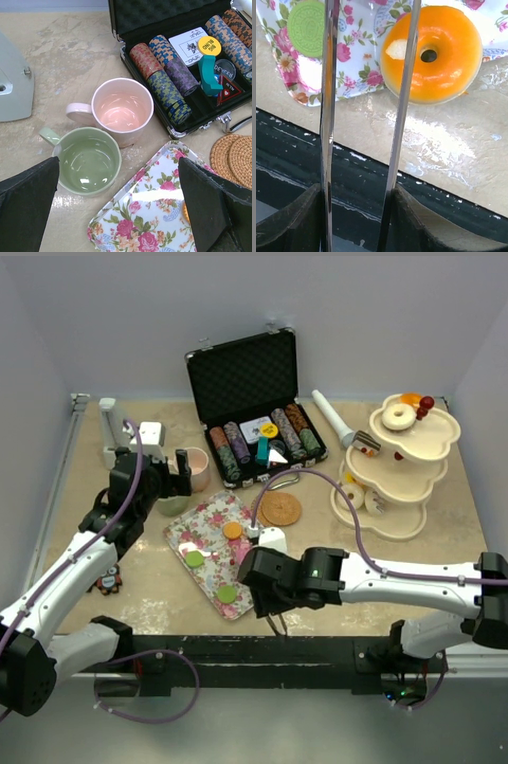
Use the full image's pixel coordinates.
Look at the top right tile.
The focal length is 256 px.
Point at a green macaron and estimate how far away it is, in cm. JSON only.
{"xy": [305, 26], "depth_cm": 21.2}
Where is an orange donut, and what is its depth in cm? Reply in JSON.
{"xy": [438, 58], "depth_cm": 17.4}
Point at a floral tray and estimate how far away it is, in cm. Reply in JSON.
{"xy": [355, 72], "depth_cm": 22.7}
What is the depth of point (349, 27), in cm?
21.2
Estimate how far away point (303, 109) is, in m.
0.256
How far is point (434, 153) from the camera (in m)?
0.250
